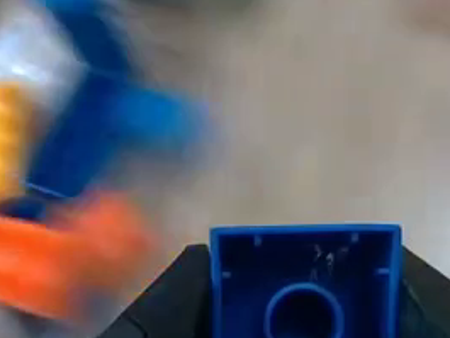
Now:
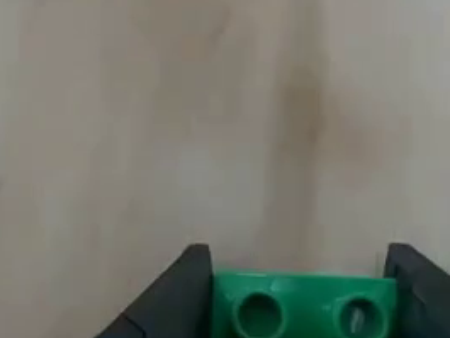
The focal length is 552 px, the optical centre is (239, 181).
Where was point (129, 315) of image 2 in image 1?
on the gripper
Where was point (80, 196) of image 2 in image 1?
out of view
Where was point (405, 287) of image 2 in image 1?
on the gripper
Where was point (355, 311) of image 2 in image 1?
moved
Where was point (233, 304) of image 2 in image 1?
moved
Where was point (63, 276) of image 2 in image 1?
out of view
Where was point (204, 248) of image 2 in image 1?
on the gripper
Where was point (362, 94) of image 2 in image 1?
out of view
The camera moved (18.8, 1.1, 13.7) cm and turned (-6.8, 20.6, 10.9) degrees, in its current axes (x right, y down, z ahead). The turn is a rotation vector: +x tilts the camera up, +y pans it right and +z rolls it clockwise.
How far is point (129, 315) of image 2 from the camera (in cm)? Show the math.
In image 1: it moves with the camera, so can't triangulate
Depth by eye ~ 7.6 cm
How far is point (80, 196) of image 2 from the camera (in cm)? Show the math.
In image 1: out of view, so can't triangulate
Depth by eye ~ 11.1 cm
